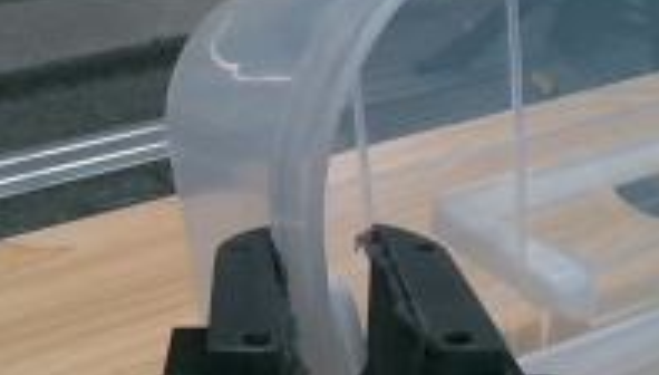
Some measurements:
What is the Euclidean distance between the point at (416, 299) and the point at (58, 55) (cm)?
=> 161.2
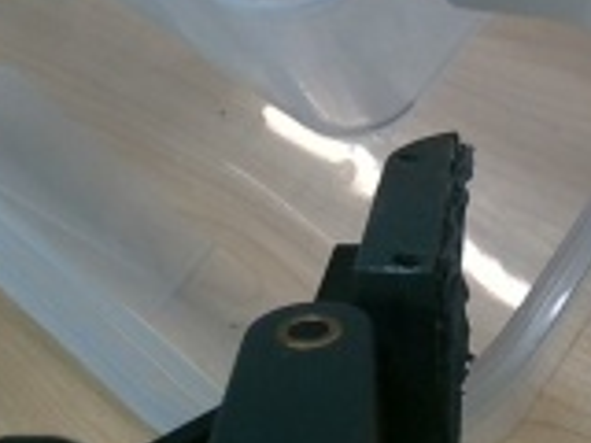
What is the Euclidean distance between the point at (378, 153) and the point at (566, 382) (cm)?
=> 7.9
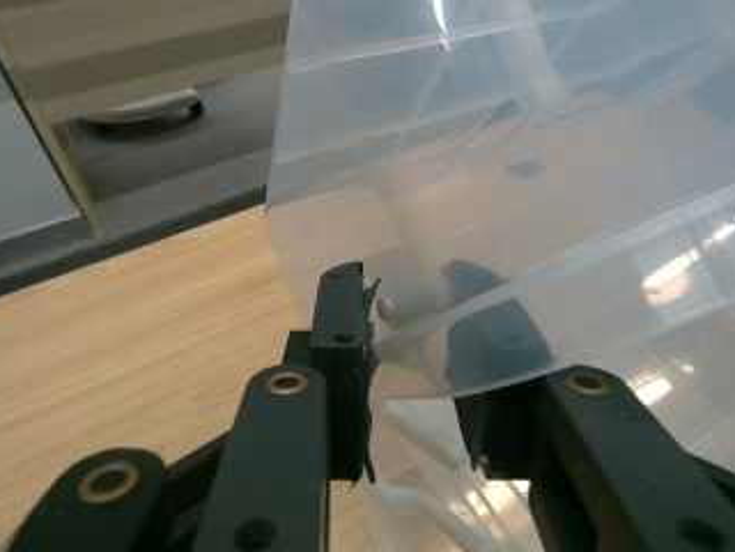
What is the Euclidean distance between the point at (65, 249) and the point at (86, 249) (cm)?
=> 5.4
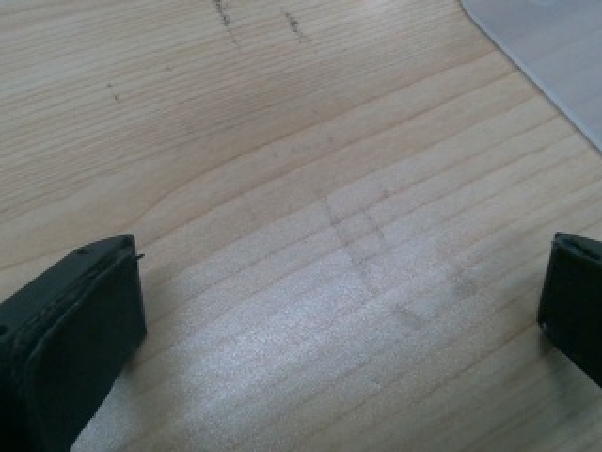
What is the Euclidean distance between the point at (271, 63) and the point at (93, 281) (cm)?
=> 9.2
